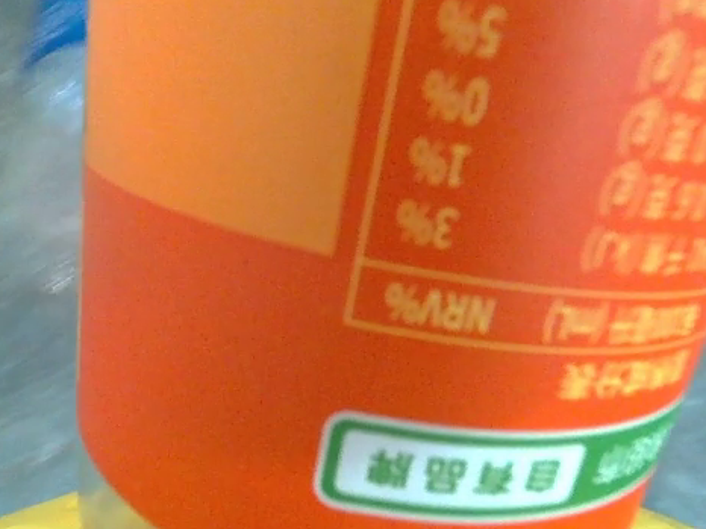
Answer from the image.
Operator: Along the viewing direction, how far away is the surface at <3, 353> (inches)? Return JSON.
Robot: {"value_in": 8.5}
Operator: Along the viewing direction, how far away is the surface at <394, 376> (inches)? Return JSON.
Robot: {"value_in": 1.8}
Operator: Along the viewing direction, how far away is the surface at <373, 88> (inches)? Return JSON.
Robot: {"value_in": 1.7}
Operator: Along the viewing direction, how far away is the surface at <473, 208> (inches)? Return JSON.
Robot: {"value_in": 1.7}
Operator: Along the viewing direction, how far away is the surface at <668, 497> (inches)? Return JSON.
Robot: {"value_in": 10.0}
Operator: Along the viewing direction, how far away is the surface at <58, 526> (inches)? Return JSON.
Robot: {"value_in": 2.6}
